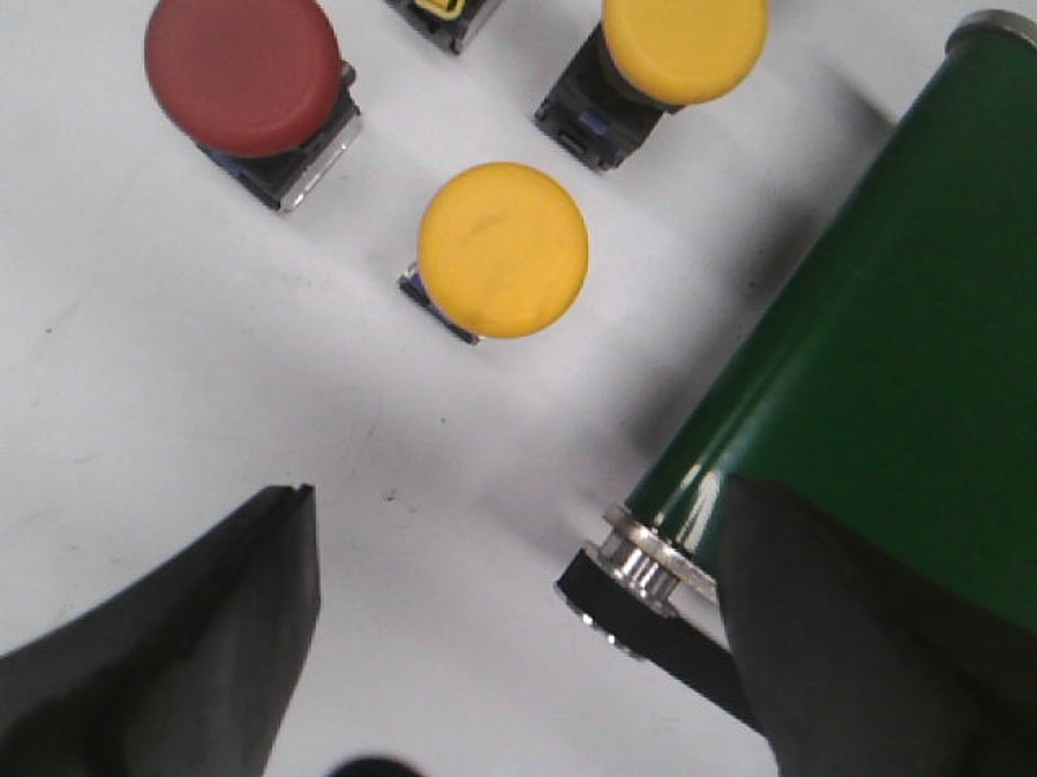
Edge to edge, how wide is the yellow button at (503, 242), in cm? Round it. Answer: 4
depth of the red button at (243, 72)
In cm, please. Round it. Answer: 16
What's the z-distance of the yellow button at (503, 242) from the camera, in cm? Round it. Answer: 17
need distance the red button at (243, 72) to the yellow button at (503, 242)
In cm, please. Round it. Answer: 6
